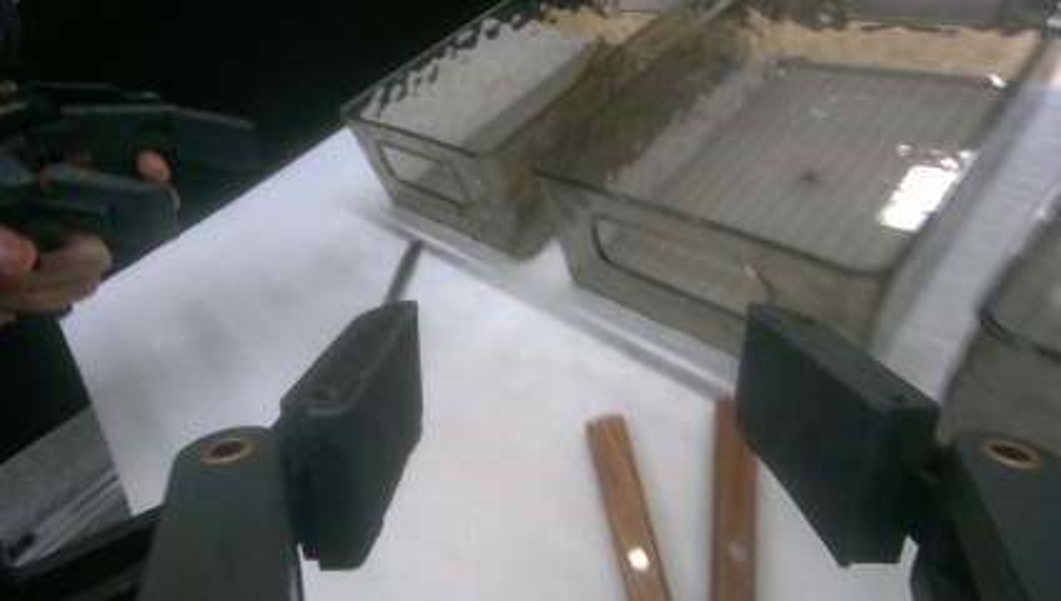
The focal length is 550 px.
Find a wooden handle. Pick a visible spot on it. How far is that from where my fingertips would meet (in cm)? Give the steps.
Where the fingertips would meet: at (572, 332), depth ~ 11.2 cm
Wooden handle: at (734, 457), depth ~ 20.4 cm
Ahead = object depth - fingertip depth = 20.4 - 11.2 = 9.2 cm
Right of the fingertips ~ 6.8 cm
Down from the fingertips ~ 5.2 cm
Distance = sqrt(ahead**2 + right**2 + down**2) = sqrt(9.2**2 + 6.8**2 + 5.2**2) = 12.6 cm
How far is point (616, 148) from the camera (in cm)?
29.3
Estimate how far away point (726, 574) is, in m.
0.18
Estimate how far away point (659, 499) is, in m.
0.21
